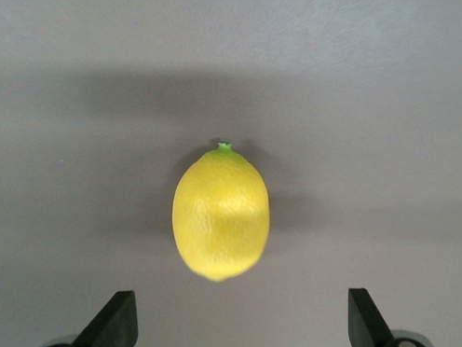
so is the lemon at (222,213) left of the tool tip or what
A) No
B) Yes
Answer:
B
To point my fingers straight at the lemon at (222,213), up or down in my image?
A) down
B) up
Answer:
B
how far forward along the approach axis is the lemon at (222,213) relative to the finger tips
A) 50 mm
B) 24 mm
Answer:
A
